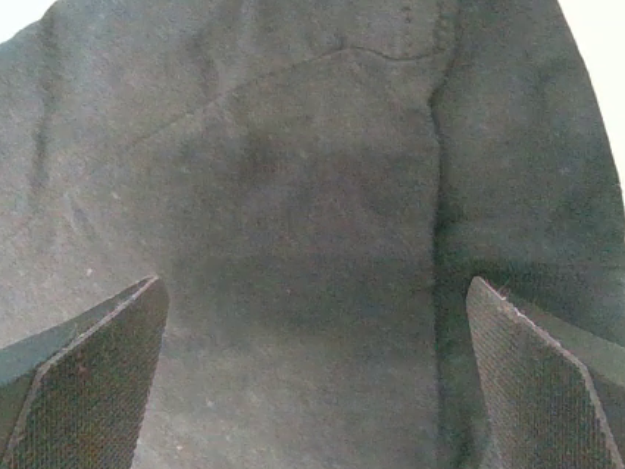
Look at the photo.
Input: How far from the camera would you say the point at [313, 260] is?
a: 15.2 centimetres
b: 7.0 centimetres
Output: a
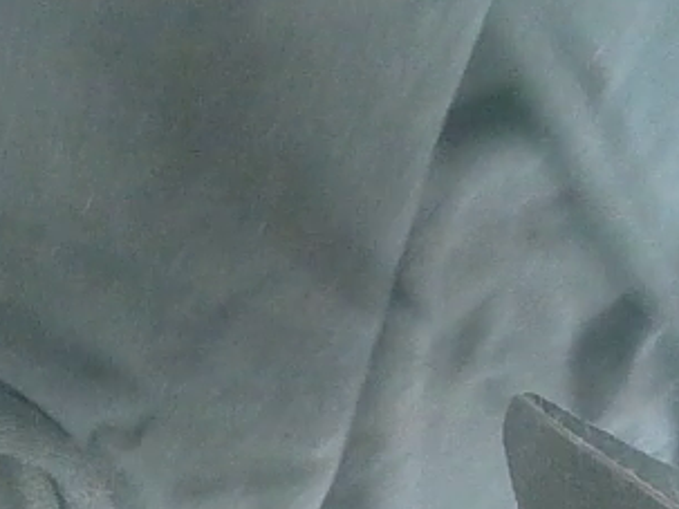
Input: How far from the camera would you say the point at [352, 245] is?
a: 16.3 centimetres
b: 27.1 centimetres
c: 9.8 centimetres
d: 5.9 centimetres
Output: a
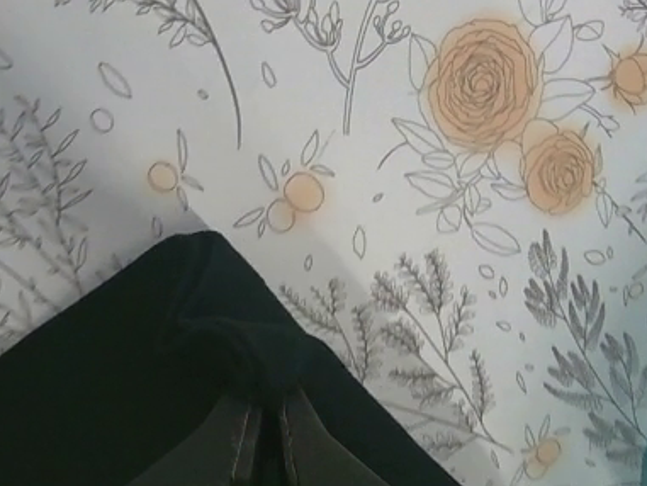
Input: How far from the camera would you say the point at [248, 291] is?
a: 18.8 centimetres
b: 12.5 centimetres
Output: a
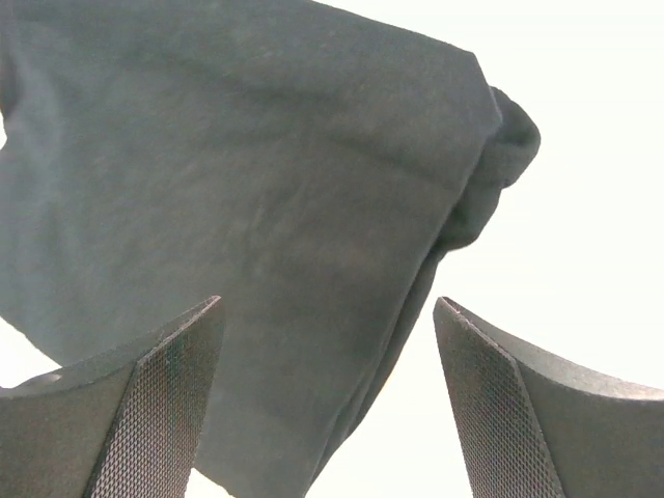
Input: How far from the camera would you say the point at [578, 425] is?
a: 3.0 centimetres
b: 6.2 centimetres
Output: b
